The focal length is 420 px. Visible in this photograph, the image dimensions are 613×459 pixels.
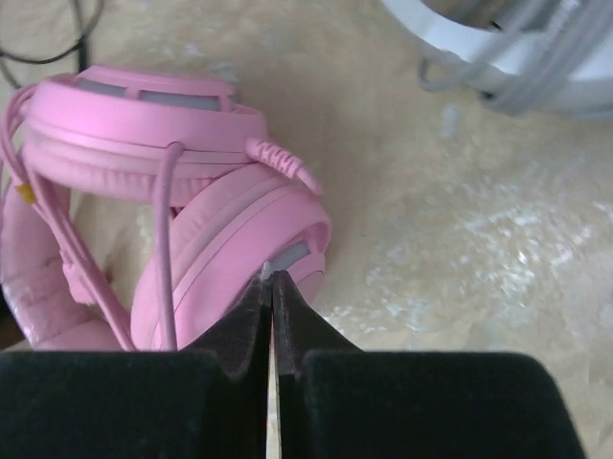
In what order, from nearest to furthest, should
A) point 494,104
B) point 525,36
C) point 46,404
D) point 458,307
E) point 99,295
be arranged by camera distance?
point 46,404 < point 525,36 < point 494,104 < point 99,295 < point 458,307

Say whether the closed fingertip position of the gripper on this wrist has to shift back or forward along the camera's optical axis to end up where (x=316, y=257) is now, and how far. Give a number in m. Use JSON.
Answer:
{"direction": "forward", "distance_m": 0.041}

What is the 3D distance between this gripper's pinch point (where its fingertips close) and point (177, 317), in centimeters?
4.1

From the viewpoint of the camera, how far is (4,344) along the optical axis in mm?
255

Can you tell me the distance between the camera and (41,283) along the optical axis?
24.7 centimetres

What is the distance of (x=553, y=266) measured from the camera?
210 mm

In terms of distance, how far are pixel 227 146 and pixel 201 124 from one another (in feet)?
0.046

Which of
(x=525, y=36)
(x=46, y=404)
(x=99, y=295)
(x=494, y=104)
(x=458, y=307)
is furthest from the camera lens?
(x=458, y=307)

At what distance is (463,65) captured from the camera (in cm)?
15.2

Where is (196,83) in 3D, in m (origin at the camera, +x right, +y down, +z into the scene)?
(-0.047, -0.062, 0.175)

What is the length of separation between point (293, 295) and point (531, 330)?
6.26 inches

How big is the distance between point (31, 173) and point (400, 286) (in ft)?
0.621

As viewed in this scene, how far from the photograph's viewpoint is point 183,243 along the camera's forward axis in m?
0.161

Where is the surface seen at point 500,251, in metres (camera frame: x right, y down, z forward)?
(0.096, 0.011, 0.214)

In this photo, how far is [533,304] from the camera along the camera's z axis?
0.215 metres

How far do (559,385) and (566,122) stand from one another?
0.131m

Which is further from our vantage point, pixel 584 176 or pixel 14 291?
pixel 14 291

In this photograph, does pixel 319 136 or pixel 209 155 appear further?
pixel 319 136

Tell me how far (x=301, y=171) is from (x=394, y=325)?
0.109 m

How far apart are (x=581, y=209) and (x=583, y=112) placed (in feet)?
0.222

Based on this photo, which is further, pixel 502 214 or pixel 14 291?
pixel 14 291

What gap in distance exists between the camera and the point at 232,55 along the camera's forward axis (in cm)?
22.7

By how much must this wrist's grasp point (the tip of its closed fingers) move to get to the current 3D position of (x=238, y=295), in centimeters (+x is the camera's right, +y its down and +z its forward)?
(-1.4, 0.8, 1.0)

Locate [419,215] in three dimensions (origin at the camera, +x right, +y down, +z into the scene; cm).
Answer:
(5.8, -0.7, 22.0)

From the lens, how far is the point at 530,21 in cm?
13.8

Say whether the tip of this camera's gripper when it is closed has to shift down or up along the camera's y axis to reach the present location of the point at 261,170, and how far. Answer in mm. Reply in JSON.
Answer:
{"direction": "up", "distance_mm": 43}

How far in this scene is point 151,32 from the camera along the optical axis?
0.235 meters
